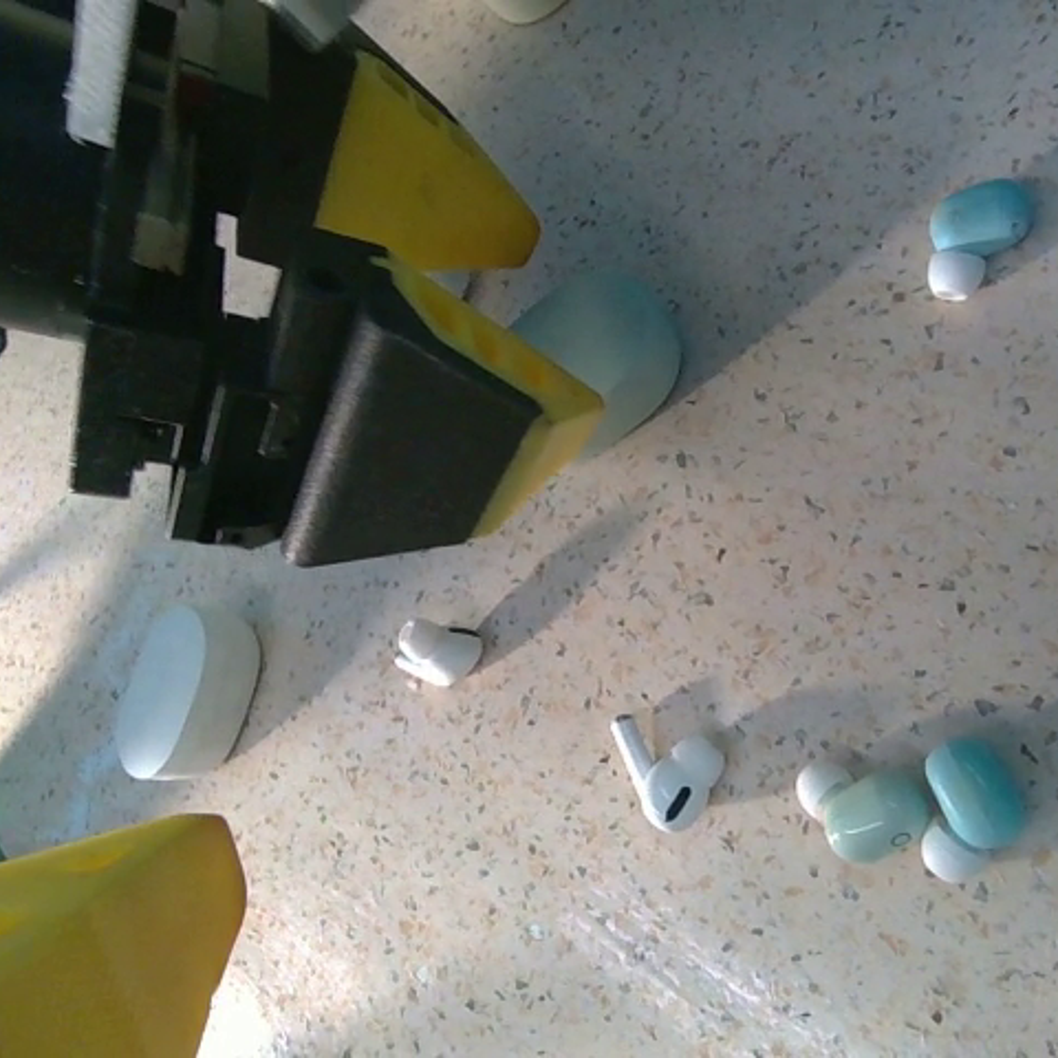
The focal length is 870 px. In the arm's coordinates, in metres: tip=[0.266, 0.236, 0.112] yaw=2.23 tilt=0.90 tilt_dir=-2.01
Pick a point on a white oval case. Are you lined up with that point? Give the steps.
White oval case: pixel (184, 688)
Going straight down, the gripper lands at: (900, 836)
Offset right in the picture ≈ -0.228 m
Offset up in the picture ≈ 0.045 m
Picture right, in the arm's axes = (cos(yaw), sin(yaw)) = (cos(2.23), sin(2.23)) = (-0.612, 0.790)
Picture up, in the arm's axes = (-sin(yaw), cos(yaw)) = (-0.790, -0.612)
Move = offset right × picture right + offset up × picture up = -0.228 × (-0.612, 0.790) + 0.045 × (-0.790, -0.612) = (0.104, -0.208) m
Target = tip + move = (0.266, 0.236) + (0.104, -0.208) = (0.370, 0.028) m
Distance to move = √(0.104² + (-0.208)²) = 0.233 m
Lined up (within 0.02 m)? 0.233 ≥ 0.02, so no
